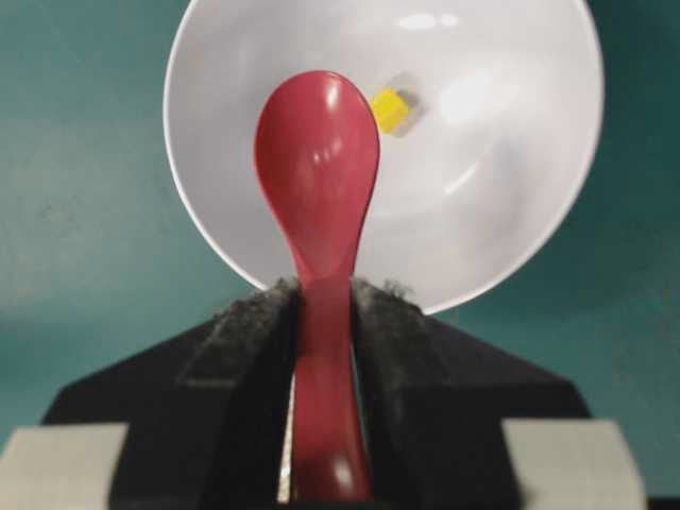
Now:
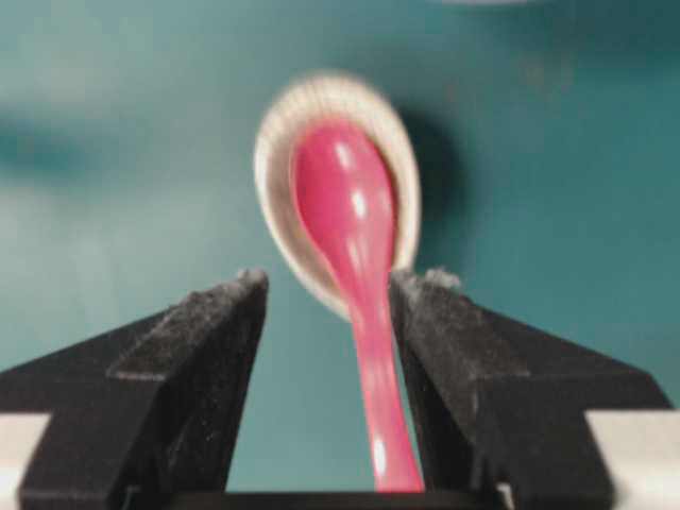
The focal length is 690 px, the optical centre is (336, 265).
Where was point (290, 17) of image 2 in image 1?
hidden
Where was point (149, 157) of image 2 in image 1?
[85, 319]
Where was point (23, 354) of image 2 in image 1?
out of view
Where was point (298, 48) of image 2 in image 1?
hidden
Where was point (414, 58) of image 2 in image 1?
hidden
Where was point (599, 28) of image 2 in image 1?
hidden
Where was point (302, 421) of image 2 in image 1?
out of view
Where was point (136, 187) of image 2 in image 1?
[76, 345]
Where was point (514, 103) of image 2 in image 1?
hidden
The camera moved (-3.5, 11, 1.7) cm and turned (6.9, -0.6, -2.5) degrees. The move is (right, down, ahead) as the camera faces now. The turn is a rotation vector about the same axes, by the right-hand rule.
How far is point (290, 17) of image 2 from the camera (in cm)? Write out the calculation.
Match in image 1: hidden, so can't triangulate
Estimated depth ≈ 29.6 cm
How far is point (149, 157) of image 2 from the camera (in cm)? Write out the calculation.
Match in image 1: (85, 319)
Lens distortion: small
Corrected for the turn = (85, 319) rotated by (-6.9, 0.6, 2.5) degrees = (85, 392)
Disparity in y = 392 - 157 = 235 px
Pixels from centre = 392 - 265 = 127 px
Depth = (focal length · move down - pixels from centre · move ahead) / disparity = (690 · 11 - 127 · 1.7) / 235 = (7590 - 215.9) / 235 = 7374.1 / 235 = 31.4 cm
